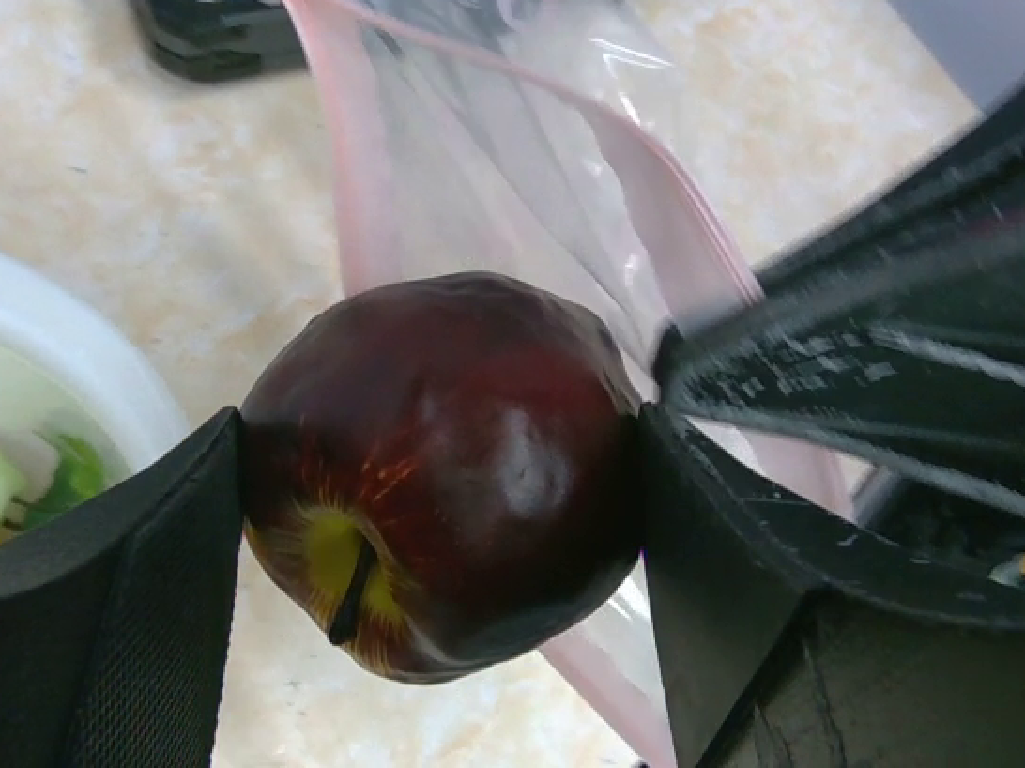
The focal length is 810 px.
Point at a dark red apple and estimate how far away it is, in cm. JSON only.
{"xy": [440, 481], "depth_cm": 11.6}
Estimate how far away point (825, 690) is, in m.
0.068
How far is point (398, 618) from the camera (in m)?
0.121
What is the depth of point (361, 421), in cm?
12.1
